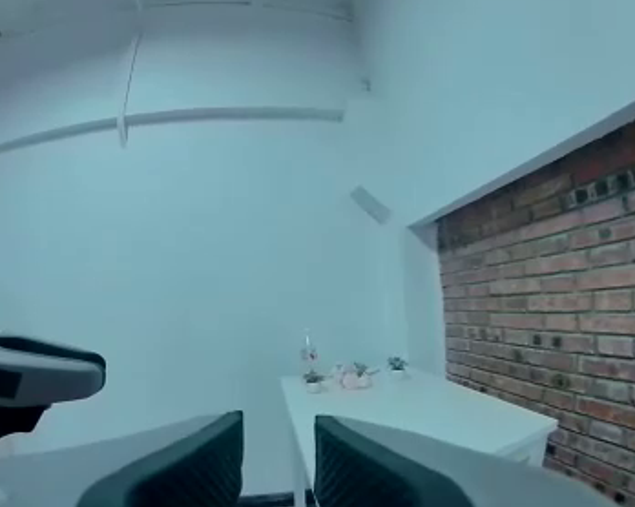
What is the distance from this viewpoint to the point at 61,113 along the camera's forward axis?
1093 mm

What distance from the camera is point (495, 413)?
606 millimetres

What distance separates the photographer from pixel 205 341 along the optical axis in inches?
44.67

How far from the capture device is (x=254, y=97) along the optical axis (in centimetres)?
136.4

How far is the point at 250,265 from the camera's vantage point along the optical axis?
1.25 m

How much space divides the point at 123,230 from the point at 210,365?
77.5 cm

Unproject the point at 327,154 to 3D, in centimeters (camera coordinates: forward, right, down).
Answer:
(145.2, 6.0, -52.8)

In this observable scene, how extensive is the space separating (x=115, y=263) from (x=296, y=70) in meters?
1.43

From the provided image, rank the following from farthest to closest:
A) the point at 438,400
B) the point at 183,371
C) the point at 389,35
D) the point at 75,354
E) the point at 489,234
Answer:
1. the point at 389,35
2. the point at 183,371
3. the point at 489,234
4. the point at 438,400
5. the point at 75,354

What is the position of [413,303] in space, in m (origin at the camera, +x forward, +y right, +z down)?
(1.243, 0.442, 0.224)

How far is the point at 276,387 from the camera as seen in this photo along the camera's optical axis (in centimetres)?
117.0

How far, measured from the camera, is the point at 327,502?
83mm

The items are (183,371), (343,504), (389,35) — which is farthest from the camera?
(389,35)

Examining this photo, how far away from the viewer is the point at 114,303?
1.06 meters

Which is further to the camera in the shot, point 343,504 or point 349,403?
point 349,403

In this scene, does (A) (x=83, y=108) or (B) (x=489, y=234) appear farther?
(A) (x=83, y=108)

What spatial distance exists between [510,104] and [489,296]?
659mm

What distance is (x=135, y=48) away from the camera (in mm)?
1266

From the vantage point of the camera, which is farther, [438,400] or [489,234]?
[489,234]

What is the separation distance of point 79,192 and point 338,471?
64.52 inches

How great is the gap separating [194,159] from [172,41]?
33.99 inches

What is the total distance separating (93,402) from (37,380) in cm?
137.2

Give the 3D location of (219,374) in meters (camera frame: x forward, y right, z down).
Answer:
(1.123, -0.434, 0.549)
